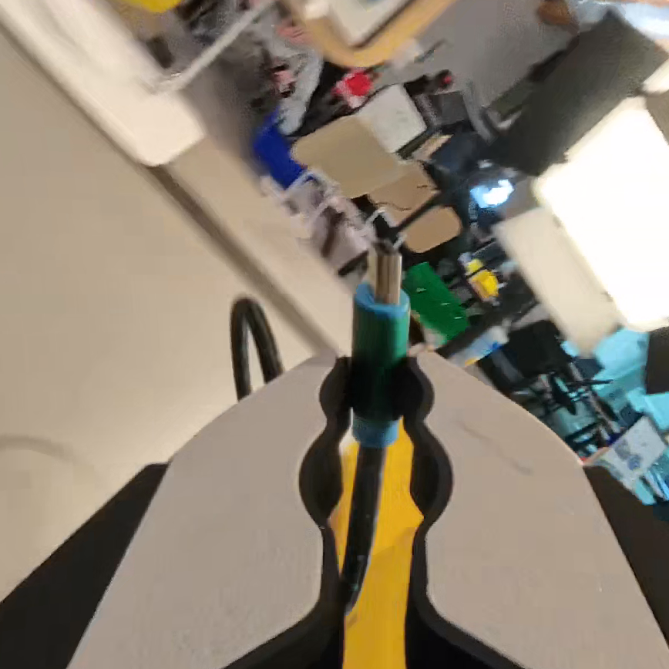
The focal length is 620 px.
- How far would I have to move to get from the lit lamp panel at (660, 214) to the spot at (25, 629) in a straight line?
- Roughly 616 millimetres.
- Please tell me the depth of the lit lamp panel at (660, 214) as seen from the camera.
- About 565 millimetres.
- Which lies at the greater depth: the spot at (54, 657) or the spot at (457, 485)?
- I think the spot at (457, 485).
- Distance of the spot at (108, 371) from camera < 400 millimetres? Return a boolean.
- True
- Could you estimate how far the spot at (193, 158) is from the camera?
- Looks like 599 millimetres.
- Guess how far the spot at (49, 472) is from the lens.
- 273 millimetres, roughly.
- Tell me the distance between the camera and the spot at (25, 629).
- 70 millimetres, roughly.
